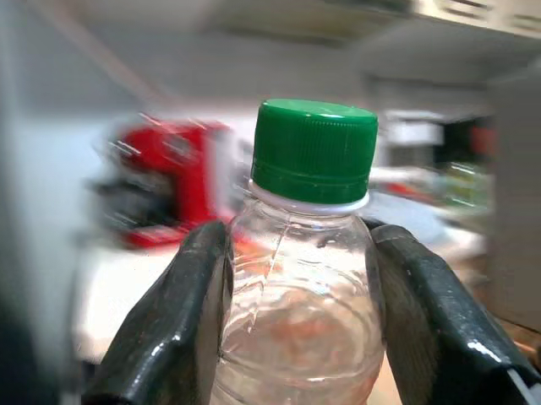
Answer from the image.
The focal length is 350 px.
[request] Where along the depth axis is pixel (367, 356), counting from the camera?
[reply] ~3.5 inches
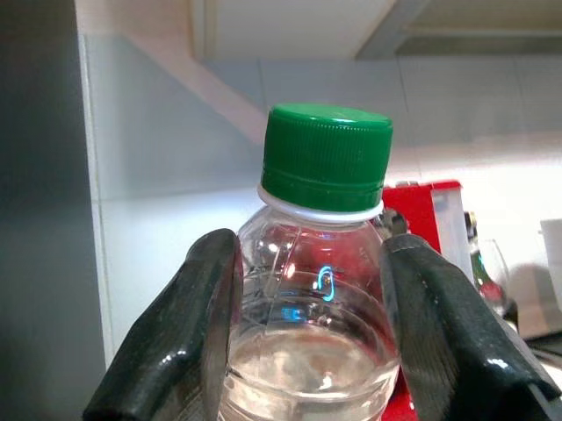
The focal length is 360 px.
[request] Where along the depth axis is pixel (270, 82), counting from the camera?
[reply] ~23.2 inches
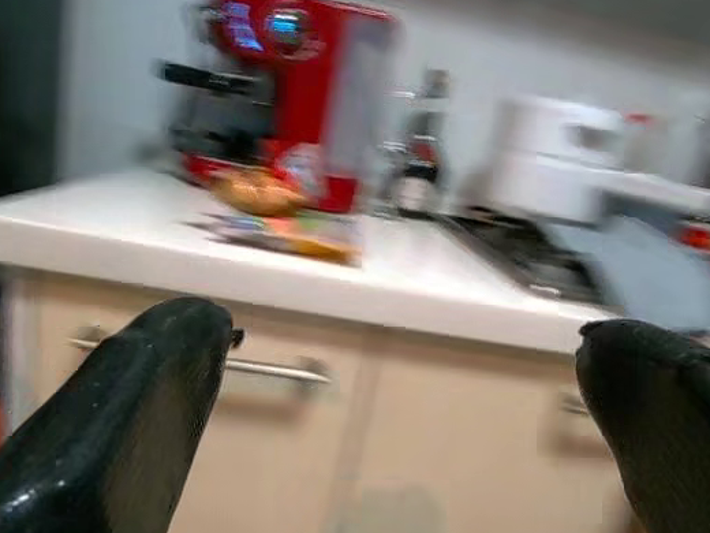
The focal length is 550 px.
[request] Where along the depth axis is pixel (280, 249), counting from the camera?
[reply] ~18.4 inches
